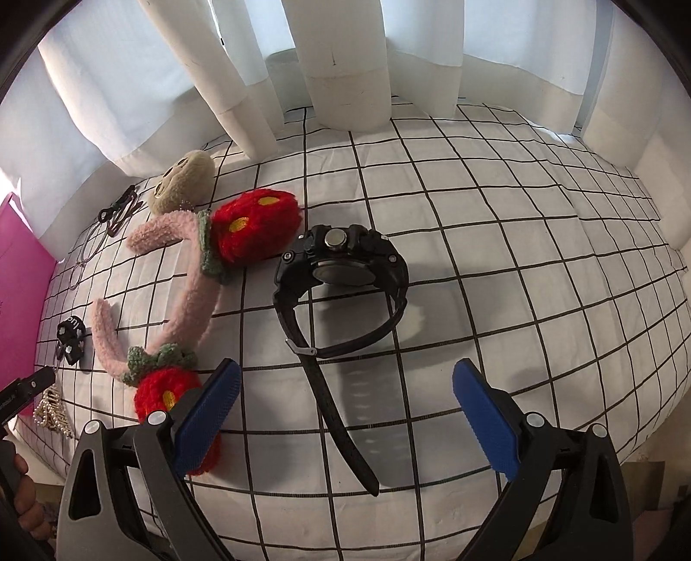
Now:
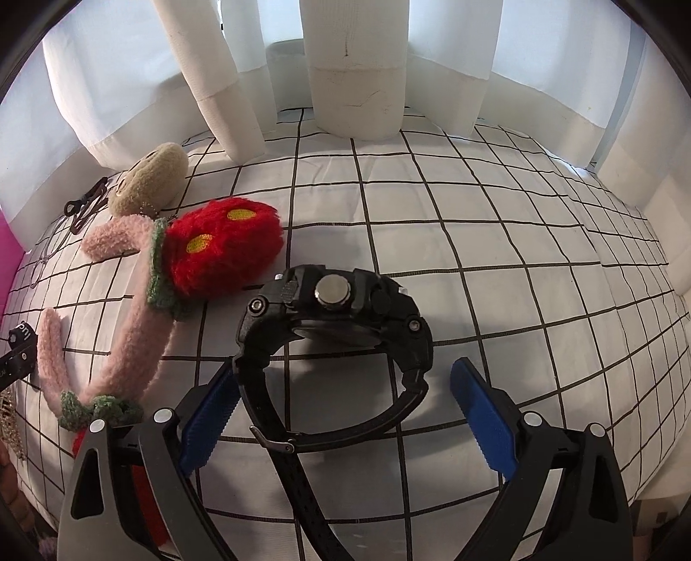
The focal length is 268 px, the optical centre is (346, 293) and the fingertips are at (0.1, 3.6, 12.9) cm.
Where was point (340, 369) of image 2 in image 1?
[350, 305]
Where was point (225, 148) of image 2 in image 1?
[244, 150]
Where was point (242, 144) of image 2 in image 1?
[258, 145]
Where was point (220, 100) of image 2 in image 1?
[236, 112]
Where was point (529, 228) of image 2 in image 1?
[506, 191]
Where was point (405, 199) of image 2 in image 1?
[396, 177]
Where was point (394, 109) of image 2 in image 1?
[381, 103]
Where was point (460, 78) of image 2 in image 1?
[435, 68]
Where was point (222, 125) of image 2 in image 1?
[241, 132]
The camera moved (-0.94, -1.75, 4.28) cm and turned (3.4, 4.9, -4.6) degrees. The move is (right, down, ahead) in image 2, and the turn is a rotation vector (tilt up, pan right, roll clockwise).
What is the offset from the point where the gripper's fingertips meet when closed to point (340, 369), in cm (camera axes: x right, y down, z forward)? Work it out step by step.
In image 1: (350, 305)
Lens distortion: small
With the camera's turn undone = (350, 305) rotated by (-3.4, -4.9, 4.6) degrees = (325, 320)
Disparity in y = 320 - 369 = -49 px
Pixels from centre = 320 - 293 = 27 px
Depth = (focal length * move down - pixels from centre * move ahead) / disparity = (268 * (-1.75) - 27 * 4.28) / (-49) = (-469 - 115.56) / (-49) = -584.56 / (-49) = 11.9 cm
Right of the camera = (x - centre x) * depth / focal length = (340 - 346) * 11.9 / 268 = -0.3 cm
Down from the camera = (y - centre y) * depth / focal length = (369 - 293) * 11.9 / 268 = 3.4 cm
Offset = (right, down, depth) - fingertips = (-0.3, 3.4, 11.9) - (0.1, 3.6, 12.9) = (-0.4, -0.2, -1.0) cm
Would the fingertips close on that exact spot? yes
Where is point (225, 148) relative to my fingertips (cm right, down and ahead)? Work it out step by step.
In image 1: (244, 150)
Lens distortion: too large to triangulate
Estimated depth: about 17.6 cm
Right of the camera: about -9.8 cm
Down from the camera: about -11.7 cm
Offset = (right, down, depth) - fingertips = (-9.8, -11.7, 17.6) - (0.1, 3.6, 12.9) = (-9.9, -15.3, 4.7) cm
Would the fingertips close on that exact spot? no
